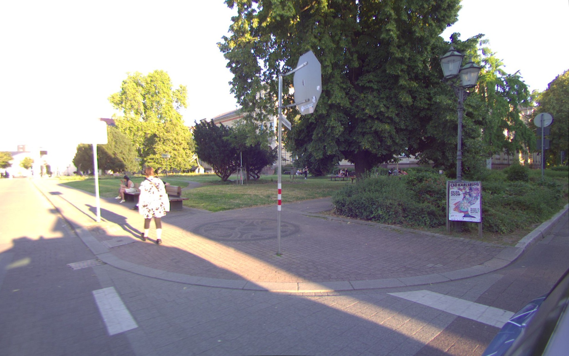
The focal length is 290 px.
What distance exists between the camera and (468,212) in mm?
6653

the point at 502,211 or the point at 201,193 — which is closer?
the point at 502,211

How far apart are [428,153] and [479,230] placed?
315 inches

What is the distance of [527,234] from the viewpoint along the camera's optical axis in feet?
21.4

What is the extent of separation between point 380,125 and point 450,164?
13.1ft

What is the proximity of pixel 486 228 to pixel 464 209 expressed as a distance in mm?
961

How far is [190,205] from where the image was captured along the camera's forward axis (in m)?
11.8

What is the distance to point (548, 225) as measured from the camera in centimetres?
749

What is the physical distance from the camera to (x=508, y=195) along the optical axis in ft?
31.1

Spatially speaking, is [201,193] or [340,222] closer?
[340,222]

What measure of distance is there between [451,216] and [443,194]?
1689mm

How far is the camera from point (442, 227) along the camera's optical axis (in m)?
7.11

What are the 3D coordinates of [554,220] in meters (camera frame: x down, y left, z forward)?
(1.21, -7.55, 8.10)

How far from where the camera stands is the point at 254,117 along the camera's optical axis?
1602cm

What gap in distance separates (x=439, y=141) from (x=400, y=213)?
848 cm

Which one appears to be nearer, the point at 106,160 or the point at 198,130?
the point at 198,130

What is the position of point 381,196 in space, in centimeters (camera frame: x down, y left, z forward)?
(59, -279, 816)

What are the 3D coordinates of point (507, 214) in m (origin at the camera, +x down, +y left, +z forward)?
(0.96, -5.65, 7.32)

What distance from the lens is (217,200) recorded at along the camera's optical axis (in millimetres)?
12571

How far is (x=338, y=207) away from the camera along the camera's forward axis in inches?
373

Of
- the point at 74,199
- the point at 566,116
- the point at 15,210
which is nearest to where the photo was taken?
the point at 15,210

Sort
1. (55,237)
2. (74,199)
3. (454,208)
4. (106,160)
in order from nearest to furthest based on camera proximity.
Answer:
(454,208)
(55,237)
(74,199)
(106,160)

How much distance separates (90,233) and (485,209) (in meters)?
10.3
